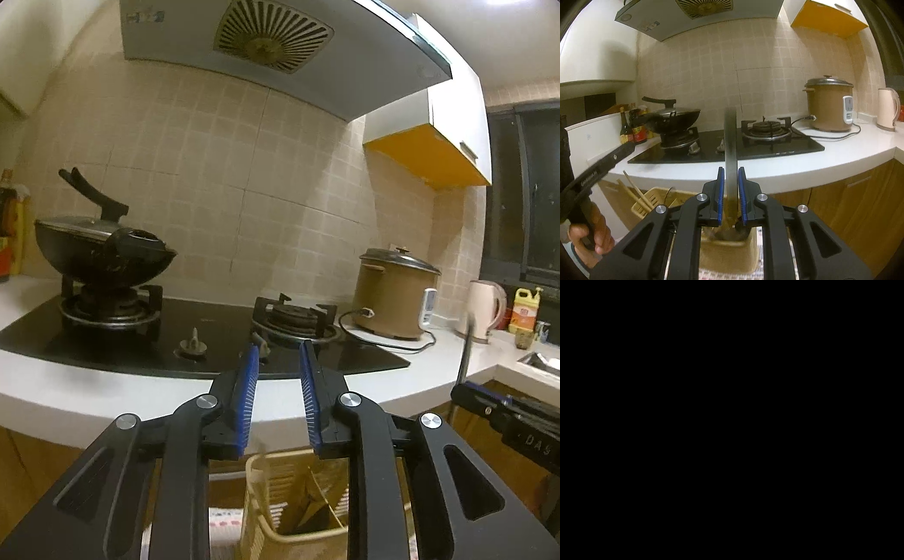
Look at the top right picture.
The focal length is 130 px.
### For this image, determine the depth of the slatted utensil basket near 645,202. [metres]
0.169

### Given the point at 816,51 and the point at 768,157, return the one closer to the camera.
point at 768,157

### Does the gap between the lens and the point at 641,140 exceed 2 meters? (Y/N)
N

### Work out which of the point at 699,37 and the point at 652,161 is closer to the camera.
point at 652,161

